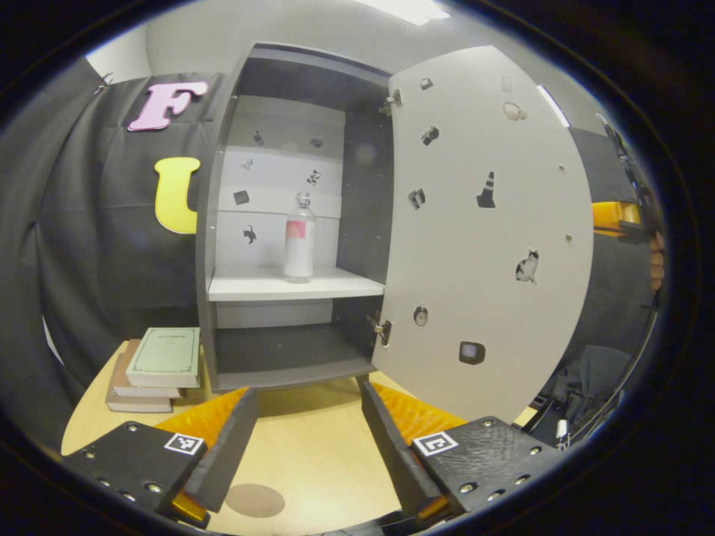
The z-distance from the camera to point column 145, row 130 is 482 millimeters.
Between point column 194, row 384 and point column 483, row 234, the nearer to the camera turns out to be point column 483, row 234.
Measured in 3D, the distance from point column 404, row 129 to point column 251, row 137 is 440 millimeters.
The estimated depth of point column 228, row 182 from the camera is 544 millimeters.
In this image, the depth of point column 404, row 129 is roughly 424 millimeters.
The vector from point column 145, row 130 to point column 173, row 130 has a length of 134 millimeters.
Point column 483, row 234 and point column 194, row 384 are 662 millimeters apart.
